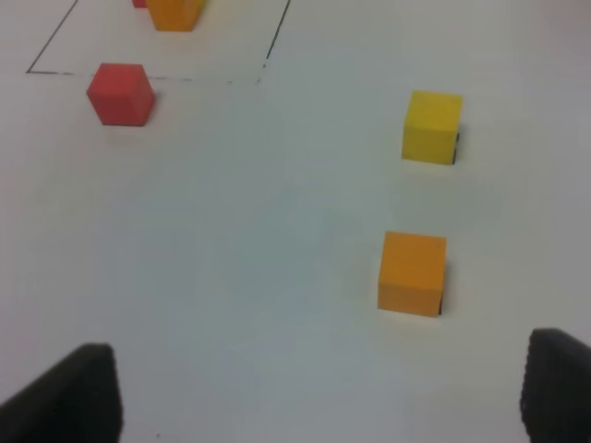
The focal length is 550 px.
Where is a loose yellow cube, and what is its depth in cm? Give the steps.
Position in the image: (431, 127)
Edge pixels: (427, 161), (435, 93)
Span in the image = sqrt((435 - 427)^2 + (161 - 93)^2) = 68 px
Real span: about 5.3 cm
Depth = focal length * real span / span in the image = 550 * 5.3 / 68 = 42.9 cm
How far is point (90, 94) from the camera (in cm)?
46.2
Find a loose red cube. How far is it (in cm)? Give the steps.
Position in the image: (119, 94)
Edge pixels: (87, 94), (154, 94)
Span in the image = 154 - 87 = 67 px
Real span: about 6.1 cm
Depth = focal length * real span / span in the image = 550 * 6.1 / 67 = 50.1 cm
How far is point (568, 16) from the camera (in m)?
0.550
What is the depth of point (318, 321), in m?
0.369
